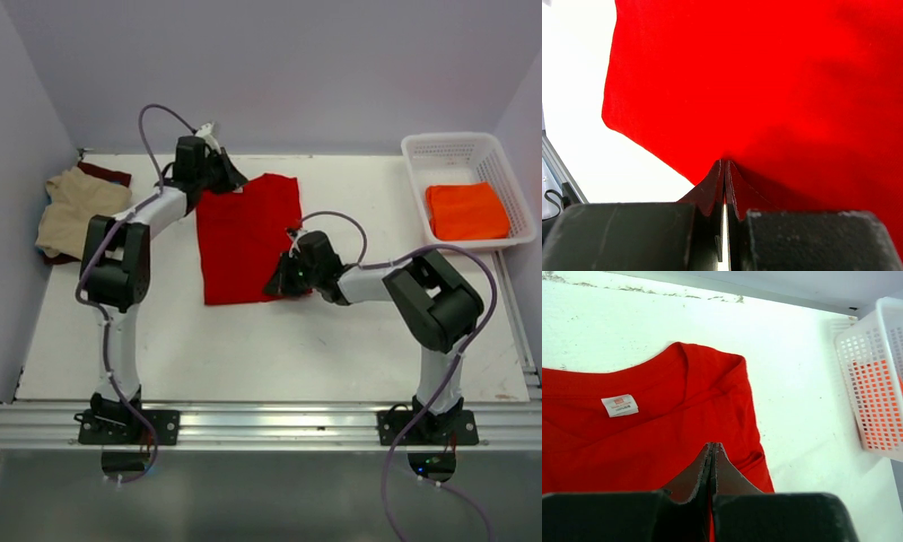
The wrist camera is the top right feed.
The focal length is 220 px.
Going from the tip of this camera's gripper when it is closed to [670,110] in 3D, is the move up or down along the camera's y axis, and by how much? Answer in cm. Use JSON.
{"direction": "up", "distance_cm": 3.9}

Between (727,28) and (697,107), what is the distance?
0.170 feet

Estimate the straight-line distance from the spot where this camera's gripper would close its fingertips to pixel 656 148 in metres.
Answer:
0.073

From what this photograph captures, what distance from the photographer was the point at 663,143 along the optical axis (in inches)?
7.18

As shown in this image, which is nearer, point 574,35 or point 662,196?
point 662,196

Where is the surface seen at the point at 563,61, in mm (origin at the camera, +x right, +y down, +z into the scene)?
(-252, -119, 337)

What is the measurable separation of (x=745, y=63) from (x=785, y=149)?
0.050 metres

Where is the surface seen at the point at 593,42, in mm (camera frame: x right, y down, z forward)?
(-157, -112, 257)

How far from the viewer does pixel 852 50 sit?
0.283ft

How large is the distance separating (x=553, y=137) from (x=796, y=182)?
1.816ft

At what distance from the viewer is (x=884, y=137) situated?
8.6cm

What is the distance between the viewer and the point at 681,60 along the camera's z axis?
0.149 m

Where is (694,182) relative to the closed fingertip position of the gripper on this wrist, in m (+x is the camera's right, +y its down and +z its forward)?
(-0.024, 0.015, 0.020)

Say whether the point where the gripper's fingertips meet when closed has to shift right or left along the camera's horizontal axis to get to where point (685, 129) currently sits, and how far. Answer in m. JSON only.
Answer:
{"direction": "left", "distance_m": 0.029}

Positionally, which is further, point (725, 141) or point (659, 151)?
point (659, 151)

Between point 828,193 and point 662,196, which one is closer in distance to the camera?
point 828,193

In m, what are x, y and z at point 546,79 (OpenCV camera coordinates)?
(-0.350, -0.115, 0.424)

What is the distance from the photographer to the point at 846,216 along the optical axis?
0.033 metres

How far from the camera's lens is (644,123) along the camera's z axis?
19.5 centimetres

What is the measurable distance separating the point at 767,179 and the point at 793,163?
19mm

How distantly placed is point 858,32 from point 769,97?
45 millimetres

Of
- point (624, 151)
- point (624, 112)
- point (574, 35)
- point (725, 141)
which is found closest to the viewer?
point (725, 141)

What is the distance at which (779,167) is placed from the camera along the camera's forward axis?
0.385ft

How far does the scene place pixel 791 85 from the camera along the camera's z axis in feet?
0.344

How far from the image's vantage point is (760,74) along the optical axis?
0.114 m

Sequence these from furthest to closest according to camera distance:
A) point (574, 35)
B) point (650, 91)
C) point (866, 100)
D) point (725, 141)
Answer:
point (574, 35) → point (650, 91) → point (725, 141) → point (866, 100)
